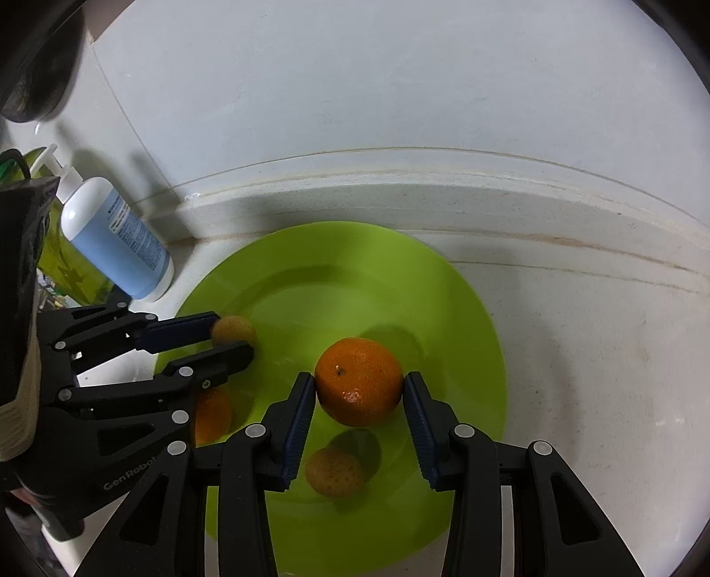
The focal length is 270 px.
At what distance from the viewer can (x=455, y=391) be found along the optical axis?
0.13 m

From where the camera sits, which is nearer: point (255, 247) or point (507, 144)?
point (507, 144)

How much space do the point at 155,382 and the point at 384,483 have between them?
11.5 centimetres

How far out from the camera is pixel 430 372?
0.14 metres

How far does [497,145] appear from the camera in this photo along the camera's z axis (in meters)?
0.14

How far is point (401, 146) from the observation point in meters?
0.16

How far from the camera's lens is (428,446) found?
0.242ft

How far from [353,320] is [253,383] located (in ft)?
0.24

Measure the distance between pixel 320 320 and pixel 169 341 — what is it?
0.10 metres

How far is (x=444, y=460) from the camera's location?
0.07 meters

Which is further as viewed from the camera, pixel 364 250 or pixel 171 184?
pixel 171 184

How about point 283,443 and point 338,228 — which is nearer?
point 283,443

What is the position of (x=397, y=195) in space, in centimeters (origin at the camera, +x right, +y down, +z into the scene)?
(2.7, -7.5, 17.7)

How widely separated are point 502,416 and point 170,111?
289 mm

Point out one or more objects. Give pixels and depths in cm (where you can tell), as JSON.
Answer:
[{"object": "white pump", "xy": [116, 240]}, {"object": "green plate", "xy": [444, 289], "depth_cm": 15.1}, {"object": "orange", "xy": [213, 415], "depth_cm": 12.3}, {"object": "small brown round fruit", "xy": [235, 329], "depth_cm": 14.9}]

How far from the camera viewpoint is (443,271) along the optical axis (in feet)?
0.51

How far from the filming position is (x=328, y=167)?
0.577ft

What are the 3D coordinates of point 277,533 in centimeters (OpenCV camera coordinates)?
(-4.3, 11.9, 10.1)
